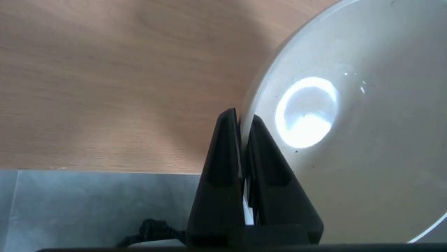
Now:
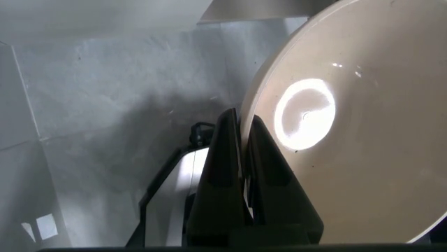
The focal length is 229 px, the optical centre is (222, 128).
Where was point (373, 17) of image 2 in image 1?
moved
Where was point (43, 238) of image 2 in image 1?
out of view
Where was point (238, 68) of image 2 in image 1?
[192, 183]
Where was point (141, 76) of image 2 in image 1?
[114, 178]
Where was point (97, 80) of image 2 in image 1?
[78, 177]
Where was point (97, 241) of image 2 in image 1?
out of view
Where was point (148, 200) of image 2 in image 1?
out of view
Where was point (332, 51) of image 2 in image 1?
moved
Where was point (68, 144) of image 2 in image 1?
[32, 225]
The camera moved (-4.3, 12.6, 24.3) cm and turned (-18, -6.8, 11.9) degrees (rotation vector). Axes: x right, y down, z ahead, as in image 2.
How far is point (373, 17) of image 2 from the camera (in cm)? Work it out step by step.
Same point in image 1: it moved, so can't triangulate
Estimated depth ≈ 11.7 cm
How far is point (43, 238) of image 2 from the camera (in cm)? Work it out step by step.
Same point in image 1: out of view, so can't triangulate
Estimated depth ≈ 54.2 cm
